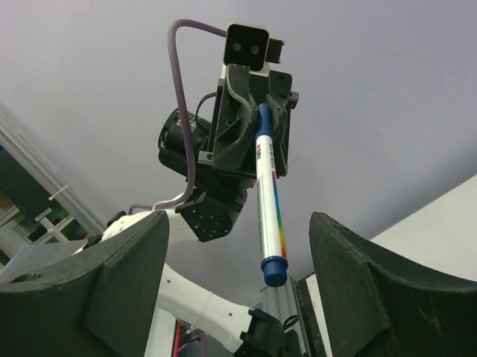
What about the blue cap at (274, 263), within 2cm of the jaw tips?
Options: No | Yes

No

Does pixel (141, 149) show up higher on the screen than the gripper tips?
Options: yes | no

yes

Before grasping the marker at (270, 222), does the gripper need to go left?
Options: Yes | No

No

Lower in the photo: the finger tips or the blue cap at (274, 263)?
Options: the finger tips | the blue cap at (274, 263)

the blue cap at (274, 263)

